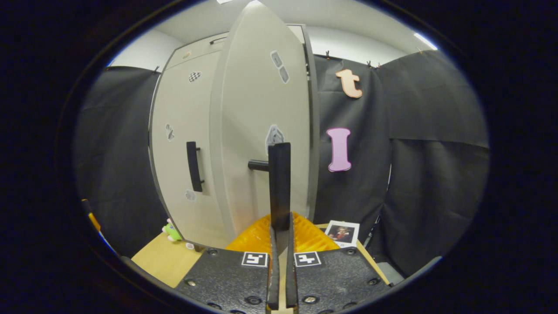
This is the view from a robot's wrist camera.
more distant of point column 239, row 262 / point column 172, row 146	point column 172, row 146
more distant of point column 346, row 101 / point column 343, row 252	point column 346, row 101
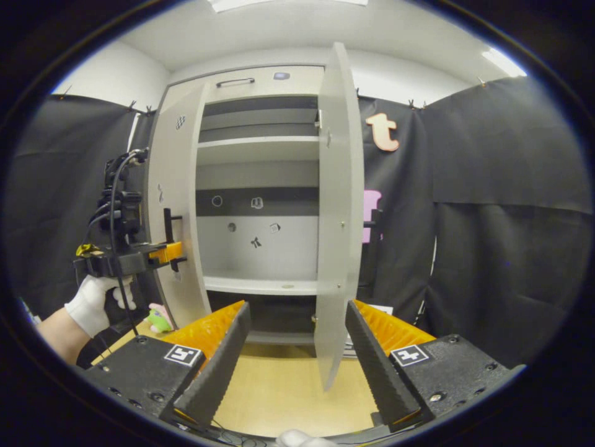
more distant of the cabinet located at column 261, row 248 / point column 339, row 153	the cabinet located at column 261, row 248
more distant of point column 359, row 223 / point column 401, row 330	point column 359, row 223
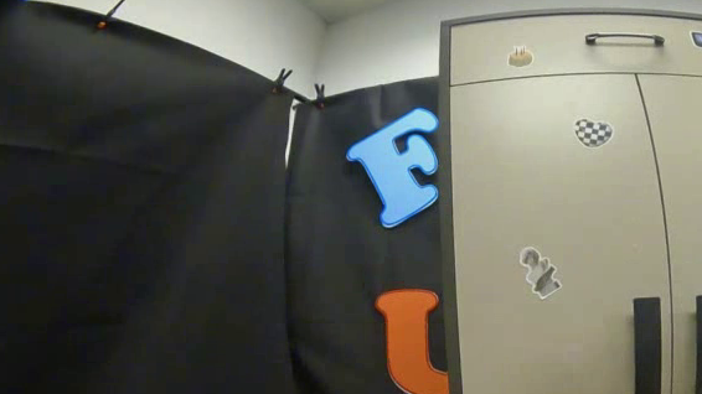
more distant of the beige double-door shoe cabinet located at column 566, row 219 / point column 418, row 170	point column 418, row 170
more distant of point column 218, row 259 / point column 547, row 208	point column 218, row 259
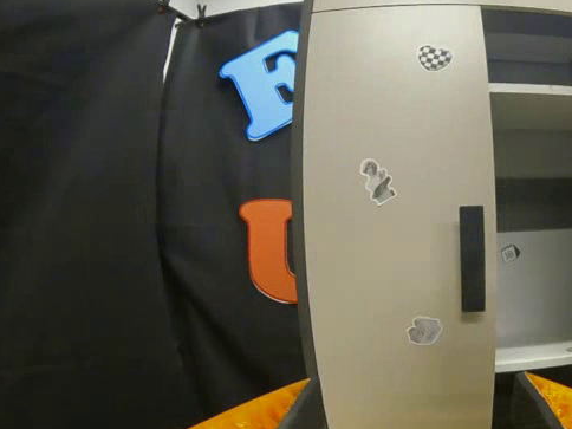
more distant of point column 167, row 79 / the shelves located at column 561, row 106	point column 167, row 79
more distant of point column 501, row 231 / point column 190, row 129	point column 190, row 129
